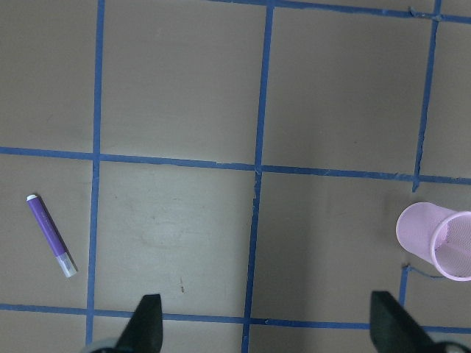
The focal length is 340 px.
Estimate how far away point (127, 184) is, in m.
0.508
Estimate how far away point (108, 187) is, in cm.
50.8
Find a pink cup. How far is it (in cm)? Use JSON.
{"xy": [434, 232], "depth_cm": 42.4}
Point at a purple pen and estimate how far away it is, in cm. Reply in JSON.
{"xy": [41, 216], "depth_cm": 50.1}
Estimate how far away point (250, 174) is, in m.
0.511
